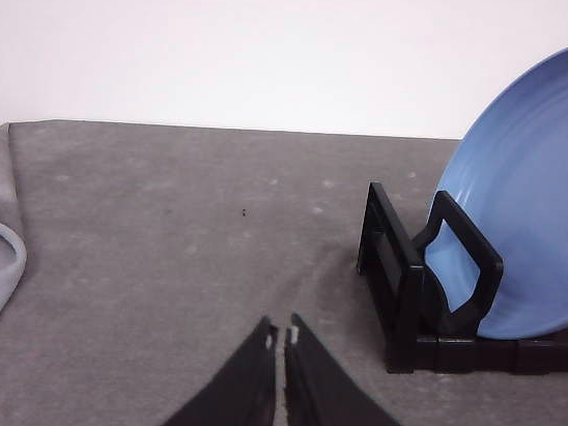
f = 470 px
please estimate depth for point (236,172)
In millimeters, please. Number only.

593

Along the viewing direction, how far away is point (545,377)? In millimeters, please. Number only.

307

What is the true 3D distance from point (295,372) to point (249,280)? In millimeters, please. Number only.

295

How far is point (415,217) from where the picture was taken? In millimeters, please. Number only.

502

